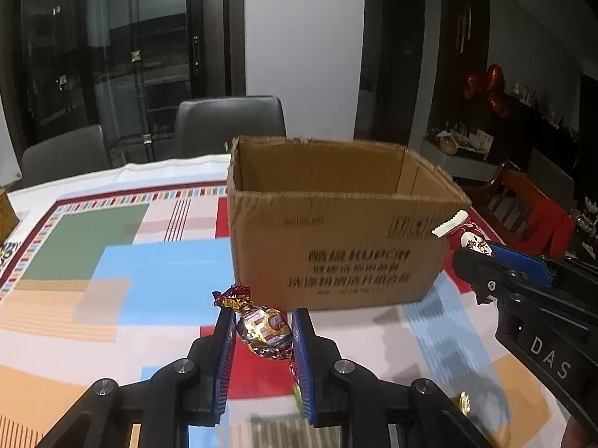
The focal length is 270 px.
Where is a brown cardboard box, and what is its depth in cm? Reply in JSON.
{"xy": [331, 223], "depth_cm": 21.2}
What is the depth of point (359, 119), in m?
3.116
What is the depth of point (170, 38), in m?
1.015
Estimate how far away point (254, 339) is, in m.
0.115
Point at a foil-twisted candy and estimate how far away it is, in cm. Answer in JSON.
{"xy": [263, 328], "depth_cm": 11.5}
